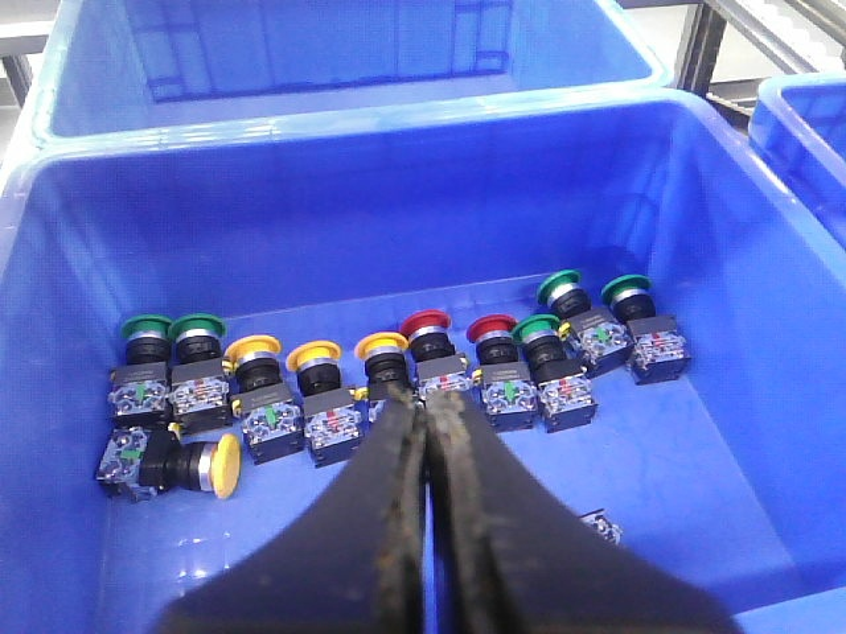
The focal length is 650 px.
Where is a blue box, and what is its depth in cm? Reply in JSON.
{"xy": [136, 71], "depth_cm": 63.6}
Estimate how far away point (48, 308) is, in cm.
35.4
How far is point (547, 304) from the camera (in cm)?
49.5
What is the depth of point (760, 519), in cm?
40.1
